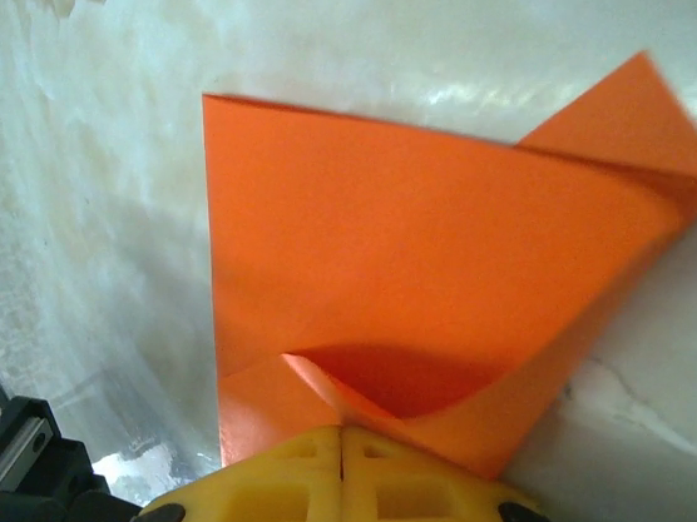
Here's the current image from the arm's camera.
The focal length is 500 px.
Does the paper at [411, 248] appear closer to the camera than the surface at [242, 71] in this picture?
Yes
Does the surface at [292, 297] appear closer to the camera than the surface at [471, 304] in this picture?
No
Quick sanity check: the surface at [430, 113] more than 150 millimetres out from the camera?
No
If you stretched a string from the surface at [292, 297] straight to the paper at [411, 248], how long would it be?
Just about 30 millimetres.
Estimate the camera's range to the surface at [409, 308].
The camera is 72 millimetres from the surface at [409, 308].
